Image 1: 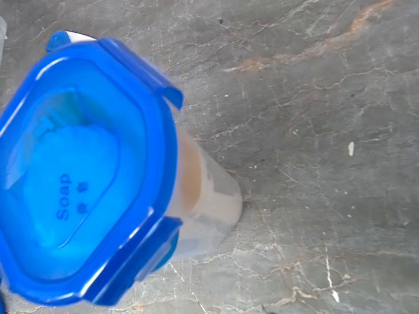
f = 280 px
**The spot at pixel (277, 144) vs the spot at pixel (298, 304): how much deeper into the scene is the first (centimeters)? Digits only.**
2.9

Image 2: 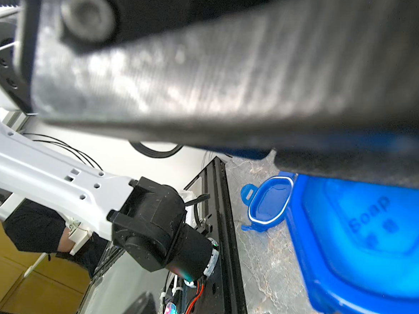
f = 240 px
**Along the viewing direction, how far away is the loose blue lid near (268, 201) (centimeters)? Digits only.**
34.2

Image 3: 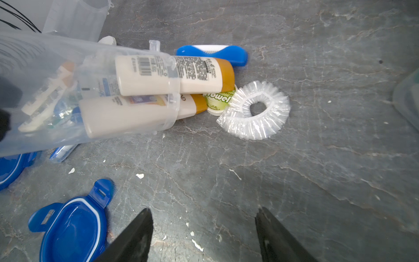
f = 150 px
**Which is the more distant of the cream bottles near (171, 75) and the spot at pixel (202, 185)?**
spot at pixel (202, 185)

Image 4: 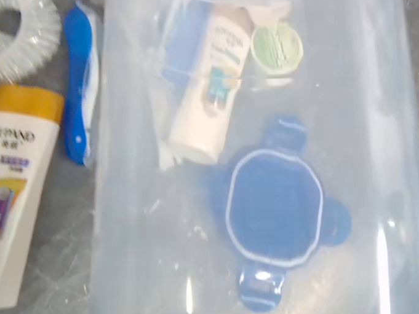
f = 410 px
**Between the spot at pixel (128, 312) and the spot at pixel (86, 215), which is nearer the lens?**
spot at pixel (128, 312)

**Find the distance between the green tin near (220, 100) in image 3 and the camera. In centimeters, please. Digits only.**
17.1

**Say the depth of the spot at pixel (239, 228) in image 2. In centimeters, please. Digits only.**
36.4

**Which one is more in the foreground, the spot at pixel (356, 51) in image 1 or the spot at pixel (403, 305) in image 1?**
spot at pixel (403, 305) in image 1

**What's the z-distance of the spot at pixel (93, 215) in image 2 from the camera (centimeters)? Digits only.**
28.7

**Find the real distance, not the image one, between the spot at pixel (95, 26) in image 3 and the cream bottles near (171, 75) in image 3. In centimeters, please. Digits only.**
30.3

